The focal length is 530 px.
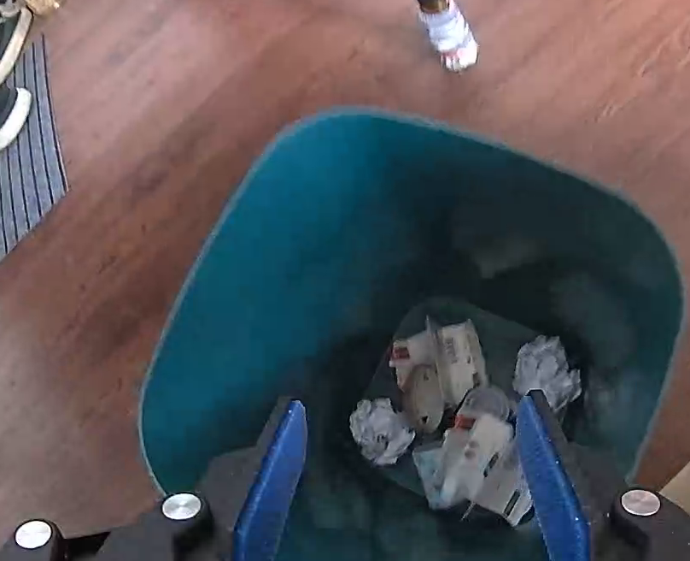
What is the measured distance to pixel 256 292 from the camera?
310mm

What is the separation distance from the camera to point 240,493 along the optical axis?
0.085m

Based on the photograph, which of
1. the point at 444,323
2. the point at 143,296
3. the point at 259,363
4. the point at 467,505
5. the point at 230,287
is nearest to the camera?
the point at 230,287

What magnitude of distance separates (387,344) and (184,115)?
459mm

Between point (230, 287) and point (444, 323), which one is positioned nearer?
point (230, 287)

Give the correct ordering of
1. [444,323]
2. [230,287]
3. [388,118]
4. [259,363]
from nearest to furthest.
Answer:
1. [388,118]
2. [230,287]
3. [259,363]
4. [444,323]

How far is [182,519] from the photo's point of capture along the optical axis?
0.076 metres

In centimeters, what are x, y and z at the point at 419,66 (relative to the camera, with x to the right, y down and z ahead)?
(8.8, -26.4, 60.6)

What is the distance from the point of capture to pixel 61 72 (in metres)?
0.898

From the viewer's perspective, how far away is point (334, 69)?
647 mm

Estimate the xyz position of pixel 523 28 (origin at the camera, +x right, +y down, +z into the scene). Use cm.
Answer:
(21.6, -31.6, 57.6)

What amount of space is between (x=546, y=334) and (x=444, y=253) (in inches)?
4.86

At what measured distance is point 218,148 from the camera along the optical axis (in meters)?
0.671

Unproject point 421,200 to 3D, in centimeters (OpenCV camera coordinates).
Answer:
(4.8, -5.1, 32.8)

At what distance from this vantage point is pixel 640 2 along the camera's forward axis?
1.752 ft

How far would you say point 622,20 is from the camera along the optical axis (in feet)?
1.753

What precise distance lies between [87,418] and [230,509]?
25.59 inches

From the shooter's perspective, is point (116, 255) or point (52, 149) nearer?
point (116, 255)

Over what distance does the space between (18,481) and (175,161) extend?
53.9cm

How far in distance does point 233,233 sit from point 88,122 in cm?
69.8

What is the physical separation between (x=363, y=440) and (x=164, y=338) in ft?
0.855

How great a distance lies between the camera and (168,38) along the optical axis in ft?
2.602

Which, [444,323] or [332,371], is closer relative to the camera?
[332,371]
